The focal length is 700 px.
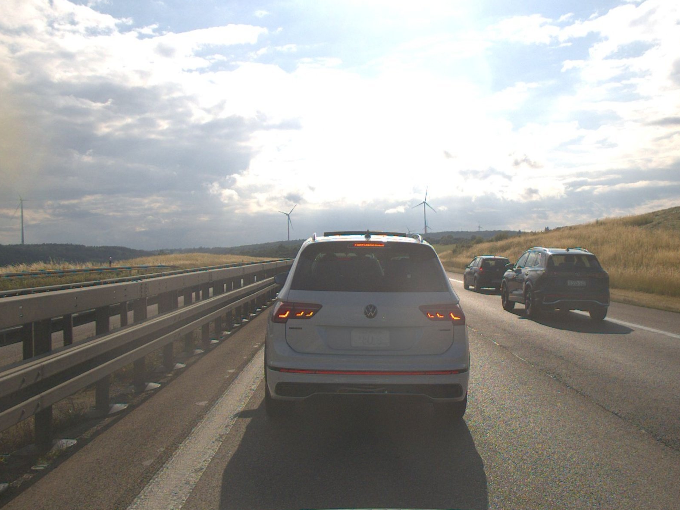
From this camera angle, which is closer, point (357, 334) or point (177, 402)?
point (357, 334)

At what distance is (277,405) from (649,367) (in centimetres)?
626

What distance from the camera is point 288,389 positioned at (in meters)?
5.55

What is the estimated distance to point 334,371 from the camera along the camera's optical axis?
19.1ft

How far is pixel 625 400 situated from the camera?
717 centimetres

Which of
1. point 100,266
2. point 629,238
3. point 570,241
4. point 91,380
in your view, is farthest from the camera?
point 570,241

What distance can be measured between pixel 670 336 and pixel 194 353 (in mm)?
8836

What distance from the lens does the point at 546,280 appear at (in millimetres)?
15971

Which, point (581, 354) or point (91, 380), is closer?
point (91, 380)

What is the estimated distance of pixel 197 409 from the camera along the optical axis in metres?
6.70

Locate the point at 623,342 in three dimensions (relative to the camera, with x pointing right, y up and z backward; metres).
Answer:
(5.01, -1.47, -12.22)

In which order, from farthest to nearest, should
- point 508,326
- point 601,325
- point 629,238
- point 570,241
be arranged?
point 570,241 > point 629,238 > point 601,325 > point 508,326

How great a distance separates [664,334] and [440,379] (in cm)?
979

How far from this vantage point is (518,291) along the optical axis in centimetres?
1590

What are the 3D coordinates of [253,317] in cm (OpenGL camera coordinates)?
(-213, -146, -1718)

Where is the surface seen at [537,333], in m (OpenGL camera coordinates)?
(3.81, -1.44, -13.33)

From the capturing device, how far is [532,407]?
677 cm

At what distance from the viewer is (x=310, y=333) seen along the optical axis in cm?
560

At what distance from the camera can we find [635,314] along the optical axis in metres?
18.1

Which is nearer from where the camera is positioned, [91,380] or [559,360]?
[91,380]

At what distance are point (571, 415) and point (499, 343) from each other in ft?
17.1

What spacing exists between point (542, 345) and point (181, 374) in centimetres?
591

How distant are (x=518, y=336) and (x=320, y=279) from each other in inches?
306
